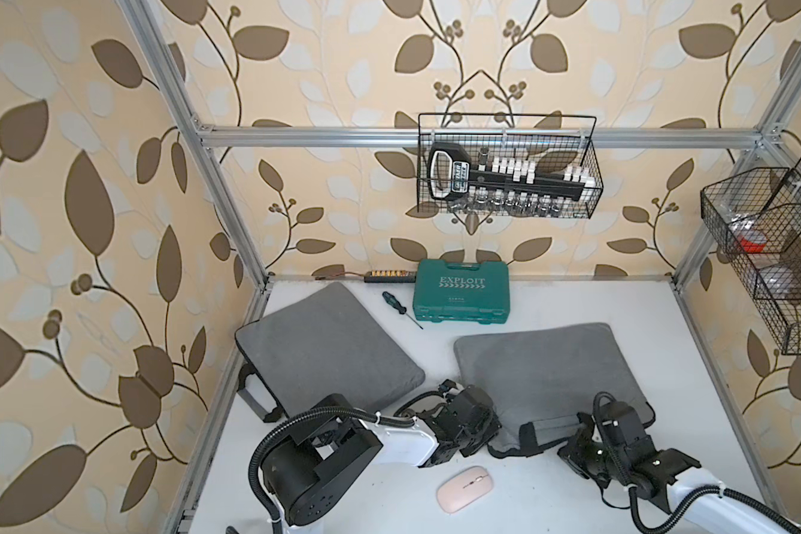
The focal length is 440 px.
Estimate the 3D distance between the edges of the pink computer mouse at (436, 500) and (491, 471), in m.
0.122
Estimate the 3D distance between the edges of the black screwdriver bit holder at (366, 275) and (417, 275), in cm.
14.2
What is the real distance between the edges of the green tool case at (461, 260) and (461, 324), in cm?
20.9
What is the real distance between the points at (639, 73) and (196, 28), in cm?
83.4
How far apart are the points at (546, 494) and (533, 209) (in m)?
0.572
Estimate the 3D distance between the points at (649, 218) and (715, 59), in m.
0.367
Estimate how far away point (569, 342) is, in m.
1.070
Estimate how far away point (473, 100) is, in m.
0.894
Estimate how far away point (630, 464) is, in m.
0.661
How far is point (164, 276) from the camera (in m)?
0.846
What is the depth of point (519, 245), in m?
1.186
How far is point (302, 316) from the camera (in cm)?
112.3
